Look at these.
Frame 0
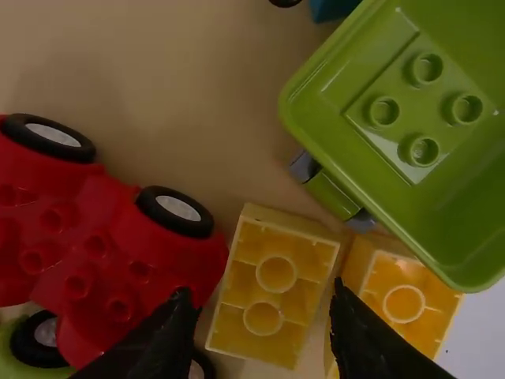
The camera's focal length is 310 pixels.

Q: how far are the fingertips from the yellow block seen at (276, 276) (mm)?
10 mm
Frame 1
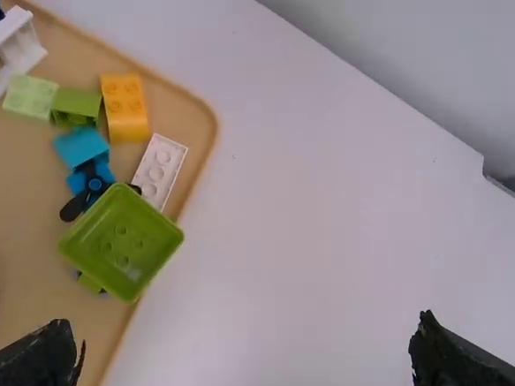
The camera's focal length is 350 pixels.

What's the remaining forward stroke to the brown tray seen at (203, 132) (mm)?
258 mm
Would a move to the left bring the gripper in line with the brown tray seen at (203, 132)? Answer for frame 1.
yes
